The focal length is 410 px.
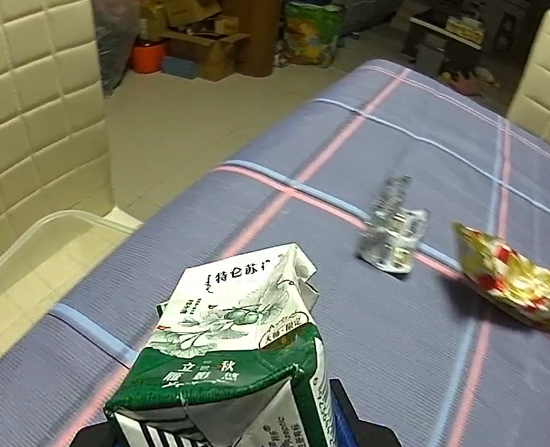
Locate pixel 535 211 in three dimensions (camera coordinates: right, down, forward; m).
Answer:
(0.257, -0.022, 0.350)

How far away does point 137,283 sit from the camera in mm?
217

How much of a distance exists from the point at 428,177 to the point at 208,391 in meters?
0.315

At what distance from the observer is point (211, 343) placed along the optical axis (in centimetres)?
10.2

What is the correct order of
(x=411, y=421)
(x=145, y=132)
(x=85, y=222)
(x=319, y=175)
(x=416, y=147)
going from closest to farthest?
(x=411, y=421) < (x=319, y=175) < (x=416, y=147) < (x=85, y=222) < (x=145, y=132)

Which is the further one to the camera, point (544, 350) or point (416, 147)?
point (416, 147)

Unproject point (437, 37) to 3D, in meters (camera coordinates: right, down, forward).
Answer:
(1.271, -1.483, 2.804)

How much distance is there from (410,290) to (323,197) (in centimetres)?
9.2

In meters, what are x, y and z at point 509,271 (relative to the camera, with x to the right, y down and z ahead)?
(0.162, 0.026, 0.251)

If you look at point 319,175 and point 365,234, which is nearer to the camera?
point 365,234

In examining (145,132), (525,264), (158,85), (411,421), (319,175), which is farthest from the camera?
(158,85)

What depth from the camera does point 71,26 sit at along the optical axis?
17.61 inches

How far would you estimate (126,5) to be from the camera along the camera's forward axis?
1.869 m

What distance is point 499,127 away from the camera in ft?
1.588

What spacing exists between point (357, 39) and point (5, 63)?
3.358m

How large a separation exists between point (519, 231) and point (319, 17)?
2431mm

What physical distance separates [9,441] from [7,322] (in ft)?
1.077

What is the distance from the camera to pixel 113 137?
1701 millimetres

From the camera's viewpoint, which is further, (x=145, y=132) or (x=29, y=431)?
(x=145, y=132)

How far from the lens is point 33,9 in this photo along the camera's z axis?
1.295 ft

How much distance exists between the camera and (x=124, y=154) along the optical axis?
1616 millimetres

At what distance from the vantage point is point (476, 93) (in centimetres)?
291.1

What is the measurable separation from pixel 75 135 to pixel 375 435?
0.581 m
